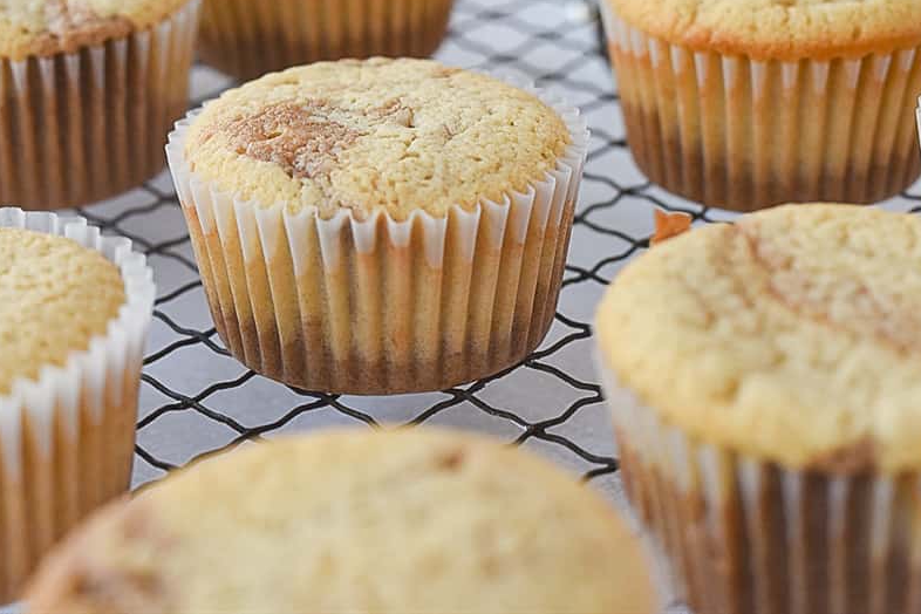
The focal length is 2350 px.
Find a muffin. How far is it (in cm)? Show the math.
Position in the image: (380, 220)
Opposite edges: (185, 218), (571, 224)
Span in pixels = sqrt((571 - 185)^2 + (224 - 218)^2) = 386 px
Actual span: about 6.3 cm
Distance = focal length * actual span / span in pixels = 2350 * 6.3 / 386 = 38.4 cm
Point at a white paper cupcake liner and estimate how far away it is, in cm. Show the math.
Position in the image: (382, 281)
Opposite edges: (205, 290), (564, 273)
Span in pixels = sqrt((564 - 205)^2 + (290 - 273)^2) = 359 px
Actual span: about 5.8 cm
Distance = focal length * actual span / span in pixels = 2350 * 5.8 / 359 = 38.0 cm
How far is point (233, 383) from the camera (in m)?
0.390
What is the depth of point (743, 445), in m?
0.311
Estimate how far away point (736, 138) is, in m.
0.425
